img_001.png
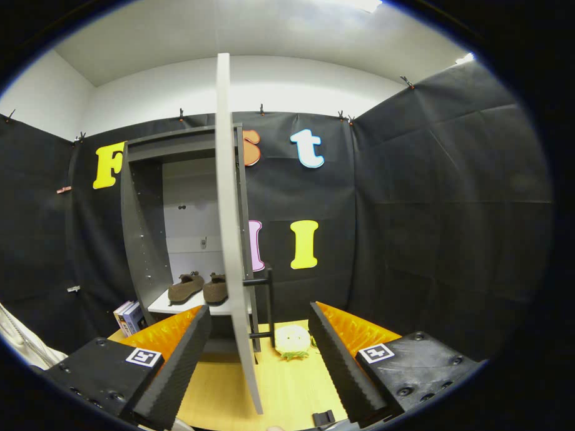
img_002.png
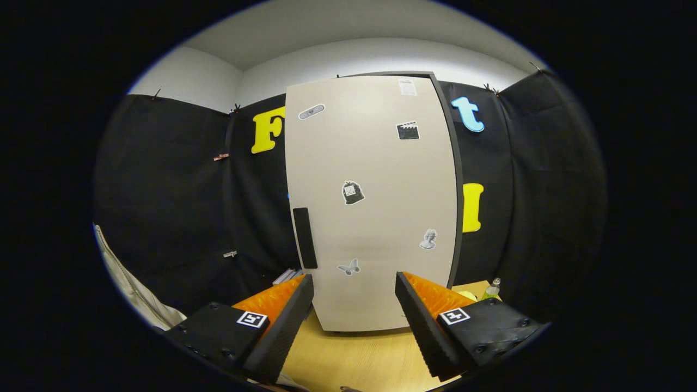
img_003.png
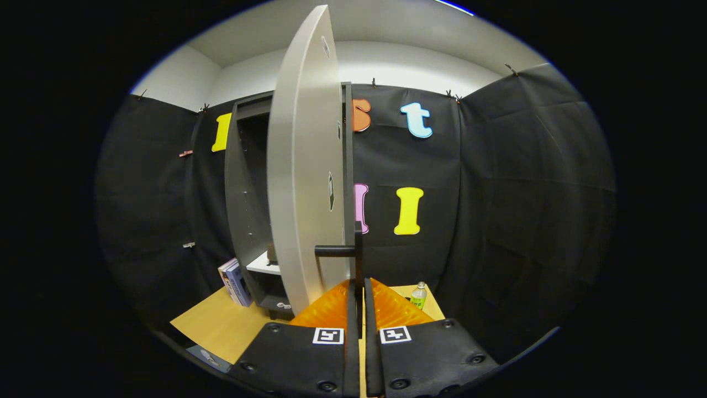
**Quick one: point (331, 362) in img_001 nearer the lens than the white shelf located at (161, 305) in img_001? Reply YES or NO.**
YES

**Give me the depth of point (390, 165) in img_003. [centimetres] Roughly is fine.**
Depth: 84 cm.

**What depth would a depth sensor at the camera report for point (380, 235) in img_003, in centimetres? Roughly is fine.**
89 cm.

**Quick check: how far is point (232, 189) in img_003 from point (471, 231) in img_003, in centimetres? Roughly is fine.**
About 100 cm.

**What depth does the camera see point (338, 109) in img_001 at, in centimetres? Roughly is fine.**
Around 106 cm.

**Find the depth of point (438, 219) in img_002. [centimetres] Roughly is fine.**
Estimated at 30 cm.

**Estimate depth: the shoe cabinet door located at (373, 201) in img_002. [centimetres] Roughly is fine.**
Somewhere near 31 cm.

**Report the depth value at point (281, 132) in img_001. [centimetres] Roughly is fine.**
Maybe 98 cm.

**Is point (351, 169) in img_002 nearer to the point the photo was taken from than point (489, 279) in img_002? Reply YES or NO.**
YES

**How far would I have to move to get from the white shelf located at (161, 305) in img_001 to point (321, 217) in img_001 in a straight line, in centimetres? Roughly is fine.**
Around 82 cm, point to point.

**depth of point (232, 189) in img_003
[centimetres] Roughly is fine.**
Roughly 42 cm.

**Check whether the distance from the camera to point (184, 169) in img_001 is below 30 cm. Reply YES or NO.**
NO

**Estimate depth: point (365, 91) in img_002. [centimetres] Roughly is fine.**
Roughly 28 cm.

